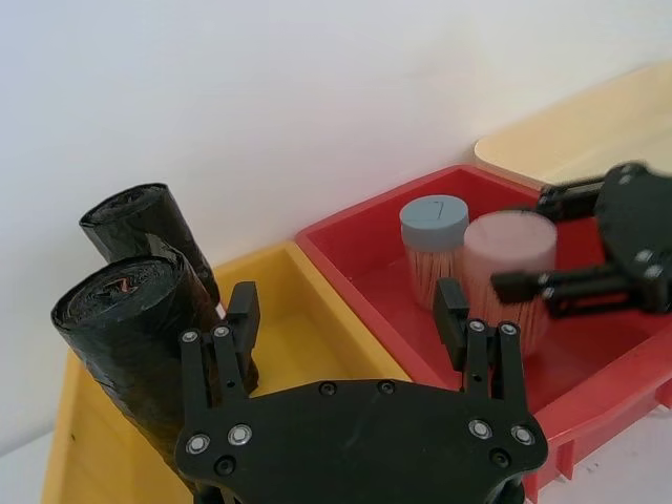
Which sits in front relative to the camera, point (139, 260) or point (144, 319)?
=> point (144, 319)
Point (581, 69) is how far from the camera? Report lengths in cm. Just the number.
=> 46.9
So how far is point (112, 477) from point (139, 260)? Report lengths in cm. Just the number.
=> 16.1
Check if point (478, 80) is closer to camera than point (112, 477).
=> nope
